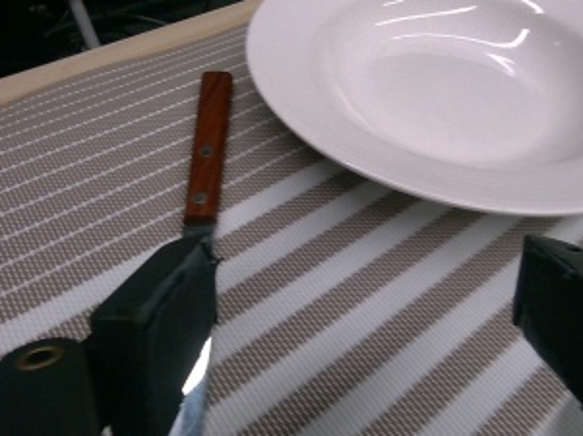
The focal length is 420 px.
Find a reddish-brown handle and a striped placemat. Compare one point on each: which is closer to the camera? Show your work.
Reddish-brown handle: at (215, 82), depth ≈ 21.4 cm
Striped placemat: at (378, 369), depth ≈ 14.4 cm
Depths: 14.4 < 21.4
Closer: striped placemat
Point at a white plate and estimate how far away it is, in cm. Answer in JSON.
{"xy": [516, 107], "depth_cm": 22.1}
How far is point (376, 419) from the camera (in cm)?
13.5
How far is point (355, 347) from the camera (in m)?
0.15
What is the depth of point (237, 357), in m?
0.14
